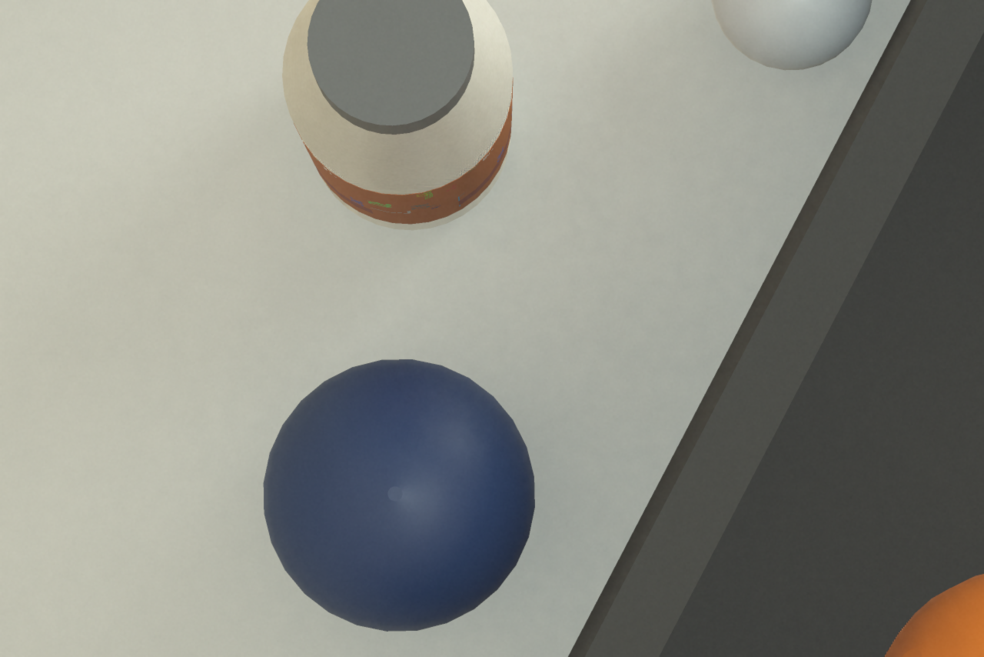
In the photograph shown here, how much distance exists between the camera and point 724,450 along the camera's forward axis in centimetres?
60.8

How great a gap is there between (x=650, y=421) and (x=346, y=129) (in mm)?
131

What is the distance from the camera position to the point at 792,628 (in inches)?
26.65

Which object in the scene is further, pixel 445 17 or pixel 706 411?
pixel 706 411

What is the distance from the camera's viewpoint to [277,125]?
68.7 cm

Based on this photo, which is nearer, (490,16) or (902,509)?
(490,16)

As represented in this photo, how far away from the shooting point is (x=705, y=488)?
1.992ft

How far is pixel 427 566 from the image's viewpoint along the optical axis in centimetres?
62.9

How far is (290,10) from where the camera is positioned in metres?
0.689

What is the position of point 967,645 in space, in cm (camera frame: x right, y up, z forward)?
(8.9, -5.9, 58.5)

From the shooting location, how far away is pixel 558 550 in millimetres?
681

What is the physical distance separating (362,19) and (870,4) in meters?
0.148

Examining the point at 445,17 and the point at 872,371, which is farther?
the point at 872,371

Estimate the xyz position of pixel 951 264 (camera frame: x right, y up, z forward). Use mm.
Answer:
(100, 14, 682)

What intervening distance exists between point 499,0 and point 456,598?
13.7 centimetres

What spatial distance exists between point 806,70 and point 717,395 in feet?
0.325

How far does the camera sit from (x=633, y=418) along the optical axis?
0.683 metres
